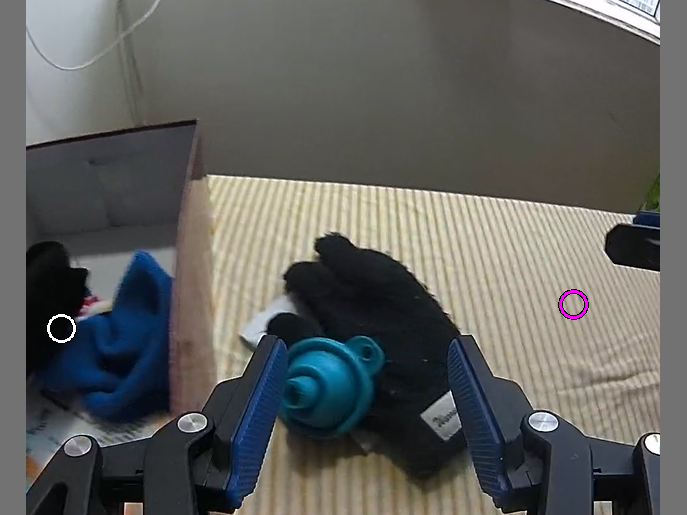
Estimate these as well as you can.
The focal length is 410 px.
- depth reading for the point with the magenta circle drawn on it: 0.32 m
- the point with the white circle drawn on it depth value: 0.17 m
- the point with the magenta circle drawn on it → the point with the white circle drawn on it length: 0.38 m
